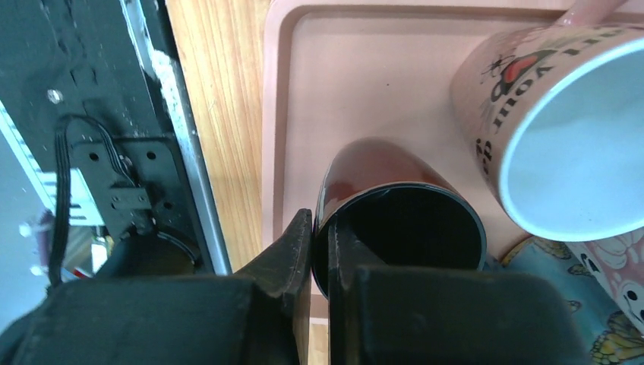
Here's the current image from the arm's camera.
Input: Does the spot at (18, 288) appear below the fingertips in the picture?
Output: Yes.
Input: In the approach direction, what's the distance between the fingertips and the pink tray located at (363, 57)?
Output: 7.8 centimeters forward.
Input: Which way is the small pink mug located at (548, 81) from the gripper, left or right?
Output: Right, that's it.
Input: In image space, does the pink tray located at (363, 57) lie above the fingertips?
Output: Yes.
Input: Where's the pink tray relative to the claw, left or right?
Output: Right!
